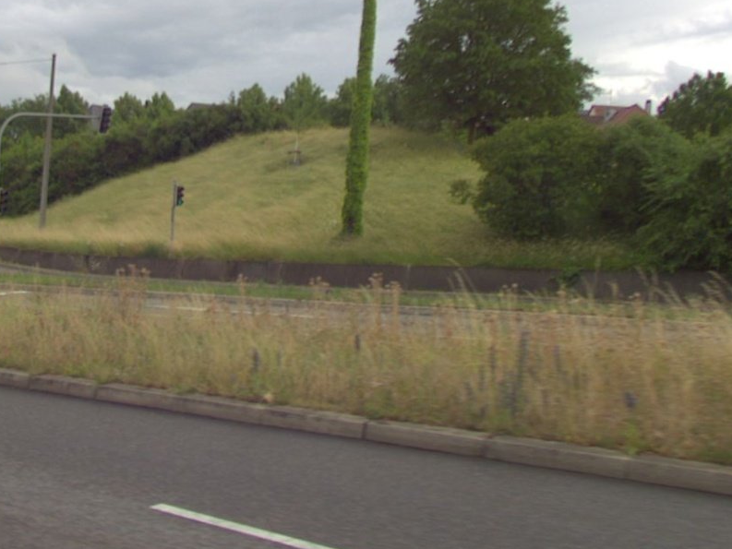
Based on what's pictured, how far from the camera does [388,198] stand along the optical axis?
134ft

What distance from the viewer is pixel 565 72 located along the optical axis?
158 ft

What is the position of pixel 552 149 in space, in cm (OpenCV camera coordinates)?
(580, -396, 3157)

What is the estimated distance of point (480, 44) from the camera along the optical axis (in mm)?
48215

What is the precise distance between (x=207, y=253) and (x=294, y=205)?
21.5ft

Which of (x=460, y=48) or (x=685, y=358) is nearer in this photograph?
(x=685, y=358)

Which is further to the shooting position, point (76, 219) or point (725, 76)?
point (725, 76)

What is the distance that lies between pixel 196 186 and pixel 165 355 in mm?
43071

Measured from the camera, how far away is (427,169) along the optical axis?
4485 cm

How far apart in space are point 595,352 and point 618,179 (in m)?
24.6

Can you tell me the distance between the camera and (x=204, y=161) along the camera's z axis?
60.1 m

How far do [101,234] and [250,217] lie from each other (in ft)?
22.8

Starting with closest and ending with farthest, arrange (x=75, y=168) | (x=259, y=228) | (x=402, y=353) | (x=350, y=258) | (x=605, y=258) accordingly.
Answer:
(x=402, y=353)
(x=605, y=258)
(x=350, y=258)
(x=259, y=228)
(x=75, y=168)

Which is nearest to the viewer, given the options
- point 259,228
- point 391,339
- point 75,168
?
point 391,339

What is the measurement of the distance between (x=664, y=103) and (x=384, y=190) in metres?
38.9

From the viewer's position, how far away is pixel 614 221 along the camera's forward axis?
35105mm

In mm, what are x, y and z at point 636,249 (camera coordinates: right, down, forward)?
(8117, -807, 31266)

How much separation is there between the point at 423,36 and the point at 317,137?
13419 millimetres

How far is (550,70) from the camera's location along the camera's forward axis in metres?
46.4

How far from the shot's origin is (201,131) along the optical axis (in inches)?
2616

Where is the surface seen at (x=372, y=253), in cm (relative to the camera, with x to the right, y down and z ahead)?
(14, -74, 3298)

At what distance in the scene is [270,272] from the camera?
34.3m

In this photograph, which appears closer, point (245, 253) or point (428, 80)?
point (245, 253)
